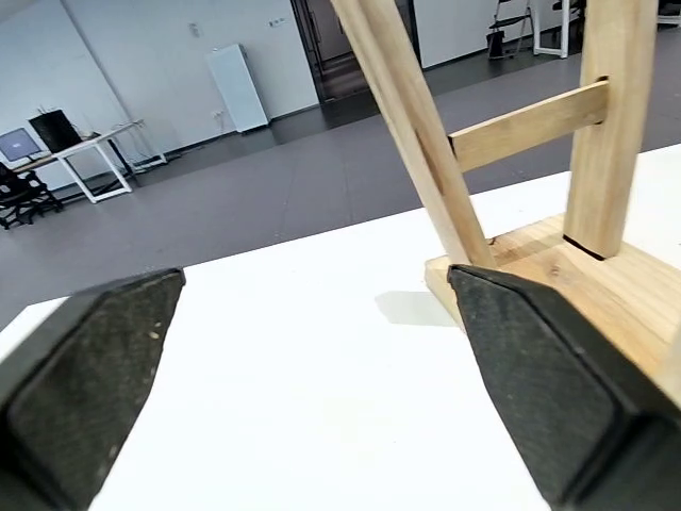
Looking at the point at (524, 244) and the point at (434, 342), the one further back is the point at (524, 244).
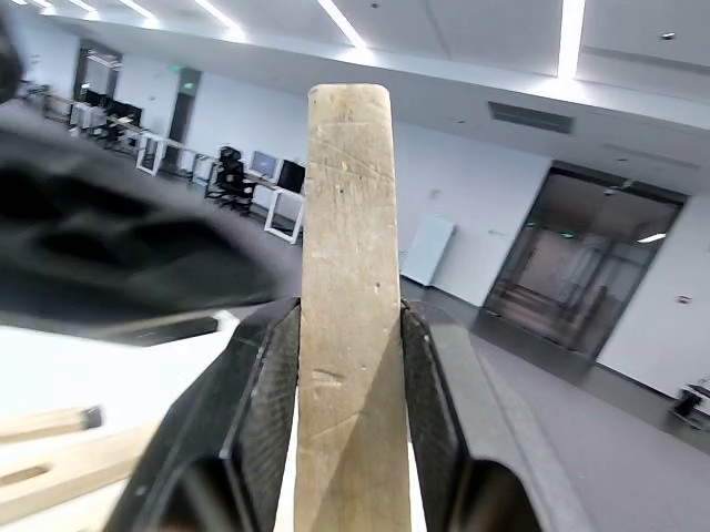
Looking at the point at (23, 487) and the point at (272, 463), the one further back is the point at (23, 487).
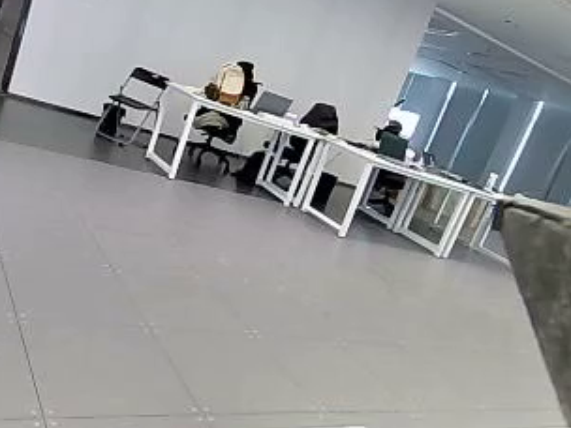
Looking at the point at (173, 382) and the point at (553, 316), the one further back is the point at (173, 382).
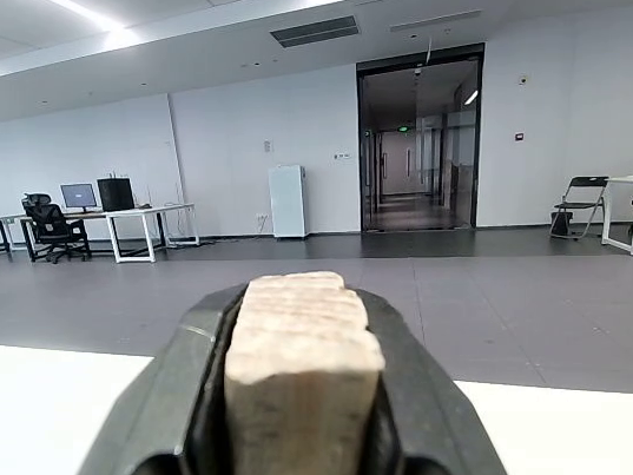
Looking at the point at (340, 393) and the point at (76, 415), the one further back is the point at (76, 415).
